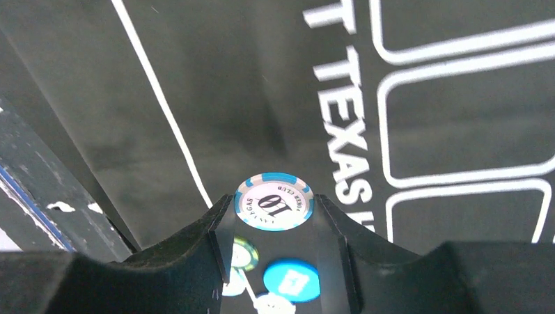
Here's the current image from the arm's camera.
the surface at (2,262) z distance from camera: 3 cm
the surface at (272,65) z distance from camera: 16 cm
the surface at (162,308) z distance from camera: 6 cm
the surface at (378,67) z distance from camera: 15 cm
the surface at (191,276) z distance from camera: 8 cm
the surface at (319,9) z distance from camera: 14 cm
